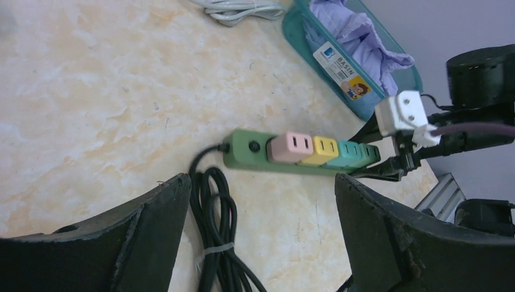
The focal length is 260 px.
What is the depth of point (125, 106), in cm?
29.7
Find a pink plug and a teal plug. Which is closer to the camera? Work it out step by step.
Pink plug: pixel (290, 147), depth ≈ 30.4 cm
Teal plug: pixel (349, 152), depth ≈ 35.8 cm
Depths: 30.4 < 35.8
Answer: pink plug
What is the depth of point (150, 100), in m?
0.318
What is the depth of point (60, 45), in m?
0.285
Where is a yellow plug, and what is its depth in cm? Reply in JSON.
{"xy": [324, 154], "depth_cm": 32.8}
